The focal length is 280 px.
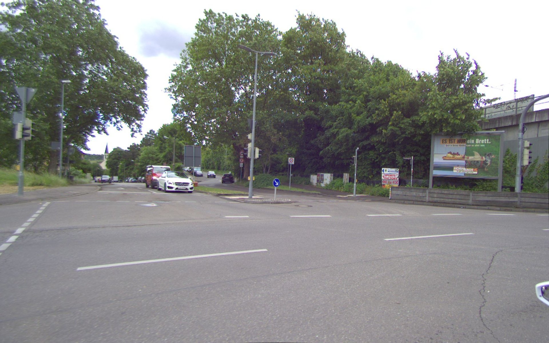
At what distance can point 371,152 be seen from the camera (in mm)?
22664

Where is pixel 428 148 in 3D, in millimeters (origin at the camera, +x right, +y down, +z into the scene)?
(11091, -1748, 20598)

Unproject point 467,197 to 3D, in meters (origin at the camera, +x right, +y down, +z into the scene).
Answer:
(10.64, 1.29, 15.71)

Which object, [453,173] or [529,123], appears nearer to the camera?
[453,173]

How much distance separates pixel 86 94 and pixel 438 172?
3021 cm

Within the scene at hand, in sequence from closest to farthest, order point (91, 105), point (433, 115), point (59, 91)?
1. point (433, 115)
2. point (59, 91)
3. point (91, 105)

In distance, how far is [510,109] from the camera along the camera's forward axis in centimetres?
2483

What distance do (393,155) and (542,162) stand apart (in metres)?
9.42

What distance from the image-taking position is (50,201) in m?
9.96

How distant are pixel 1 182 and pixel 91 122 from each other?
1568 cm

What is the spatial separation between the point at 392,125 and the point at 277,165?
28.8 metres

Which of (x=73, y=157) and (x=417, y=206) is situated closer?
(x=417, y=206)

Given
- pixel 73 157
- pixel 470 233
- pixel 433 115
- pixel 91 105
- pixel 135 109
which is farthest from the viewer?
pixel 73 157

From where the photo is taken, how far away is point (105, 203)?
1035cm

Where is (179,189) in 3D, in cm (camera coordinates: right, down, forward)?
(-677, 110, 1962)

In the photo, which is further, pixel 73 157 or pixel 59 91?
pixel 73 157

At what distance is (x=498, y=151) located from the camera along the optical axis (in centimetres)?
1754

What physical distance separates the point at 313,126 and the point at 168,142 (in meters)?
46.6

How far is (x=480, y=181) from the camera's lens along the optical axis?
60.3 feet

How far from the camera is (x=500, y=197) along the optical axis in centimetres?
1523

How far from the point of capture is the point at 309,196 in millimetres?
18426

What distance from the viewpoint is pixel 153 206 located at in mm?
9966

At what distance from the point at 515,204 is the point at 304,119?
2281 cm
